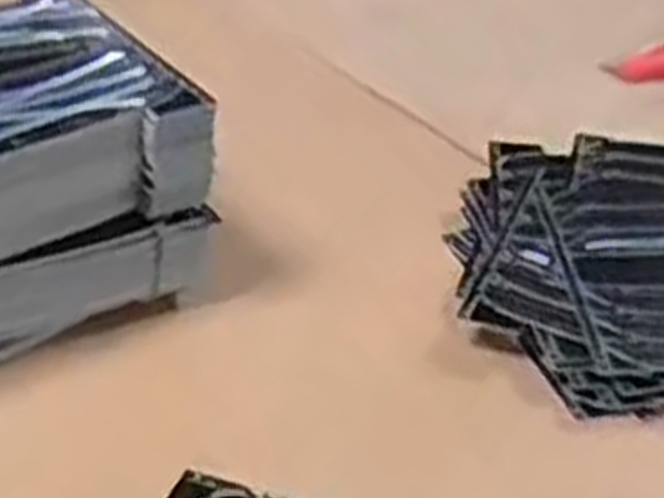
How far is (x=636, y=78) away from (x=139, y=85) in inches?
12.59

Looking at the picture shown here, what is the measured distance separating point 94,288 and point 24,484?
85 millimetres

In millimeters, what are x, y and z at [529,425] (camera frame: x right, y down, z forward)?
(67, 60, 466)

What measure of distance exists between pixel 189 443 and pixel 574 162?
229 mm

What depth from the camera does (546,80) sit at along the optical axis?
2.303ft

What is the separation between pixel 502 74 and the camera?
70.2cm

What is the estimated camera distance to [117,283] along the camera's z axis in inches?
19.30

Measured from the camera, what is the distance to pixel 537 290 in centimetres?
50.4

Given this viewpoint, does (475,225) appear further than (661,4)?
No

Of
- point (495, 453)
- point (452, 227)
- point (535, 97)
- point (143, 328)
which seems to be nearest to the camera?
point (495, 453)

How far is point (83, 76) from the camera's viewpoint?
484 mm

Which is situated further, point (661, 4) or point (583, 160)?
point (661, 4)

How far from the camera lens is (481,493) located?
0.44 meters

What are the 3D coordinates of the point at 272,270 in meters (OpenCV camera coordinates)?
(-0.024, 0.009, 0.541)

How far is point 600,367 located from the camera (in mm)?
473

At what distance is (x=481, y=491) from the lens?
0.44 metres

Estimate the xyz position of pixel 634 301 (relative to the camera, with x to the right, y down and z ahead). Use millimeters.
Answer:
(109, 19, 501)

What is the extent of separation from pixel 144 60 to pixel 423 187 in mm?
158

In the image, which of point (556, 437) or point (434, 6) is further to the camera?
point (434, 6)

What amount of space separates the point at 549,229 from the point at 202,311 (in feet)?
0.46

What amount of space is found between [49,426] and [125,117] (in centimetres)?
10.7

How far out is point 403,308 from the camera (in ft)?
1.73

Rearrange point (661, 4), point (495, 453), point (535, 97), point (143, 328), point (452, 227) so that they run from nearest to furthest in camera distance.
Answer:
point (495, 453) → point (143, 328) → point (452, 227) → point (535, 97) → point (661, 4)
